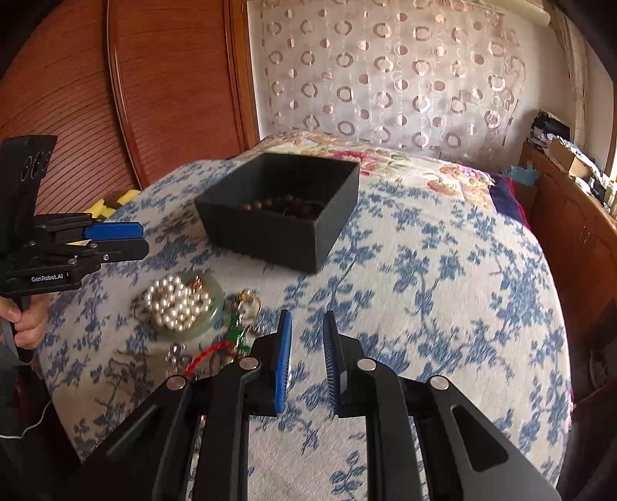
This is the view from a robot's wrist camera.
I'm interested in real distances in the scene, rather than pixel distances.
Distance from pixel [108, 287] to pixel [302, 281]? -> About 9.0 in.
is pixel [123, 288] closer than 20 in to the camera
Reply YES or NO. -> YES.
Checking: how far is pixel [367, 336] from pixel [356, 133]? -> About 83.0 in.
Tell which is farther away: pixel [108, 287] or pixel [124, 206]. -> Pixel [124, 206].
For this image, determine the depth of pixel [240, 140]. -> About 50.3 in.
